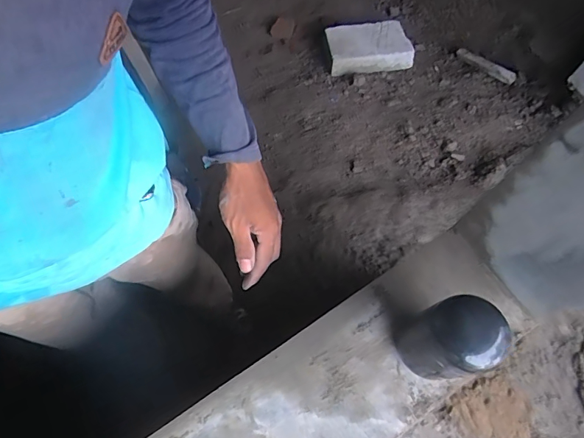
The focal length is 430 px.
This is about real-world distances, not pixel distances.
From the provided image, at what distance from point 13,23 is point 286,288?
119.2cm

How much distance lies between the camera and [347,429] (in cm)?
44.6

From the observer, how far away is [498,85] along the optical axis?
63.03 inches

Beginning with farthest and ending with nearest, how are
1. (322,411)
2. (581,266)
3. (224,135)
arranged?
(224,135)
(322,411)
(581,266)

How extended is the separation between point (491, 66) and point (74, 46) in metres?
1.70

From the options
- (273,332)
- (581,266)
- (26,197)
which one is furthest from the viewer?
(273,332)

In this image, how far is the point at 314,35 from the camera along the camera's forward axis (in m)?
1.83

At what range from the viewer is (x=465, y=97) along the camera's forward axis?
1.64 m

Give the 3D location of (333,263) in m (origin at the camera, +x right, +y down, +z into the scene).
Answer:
(0.127, 0.141, 1.363)

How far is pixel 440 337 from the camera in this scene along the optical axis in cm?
38.4

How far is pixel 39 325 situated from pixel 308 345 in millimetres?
410

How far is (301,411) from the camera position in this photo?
450mm

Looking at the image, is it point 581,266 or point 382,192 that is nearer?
point 581,266

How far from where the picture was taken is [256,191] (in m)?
0.53

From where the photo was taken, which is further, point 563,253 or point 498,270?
point 498,270

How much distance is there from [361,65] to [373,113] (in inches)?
8.66

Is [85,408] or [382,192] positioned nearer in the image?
[85,408]

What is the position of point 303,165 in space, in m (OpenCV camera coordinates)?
(0.035, -0.182, 1.462)

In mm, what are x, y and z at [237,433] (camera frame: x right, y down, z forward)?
(-57, 219, 439)

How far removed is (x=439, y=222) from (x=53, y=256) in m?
1.19

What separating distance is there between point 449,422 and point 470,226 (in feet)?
3.27

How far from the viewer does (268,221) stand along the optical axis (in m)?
0.53

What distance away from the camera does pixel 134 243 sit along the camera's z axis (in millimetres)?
533
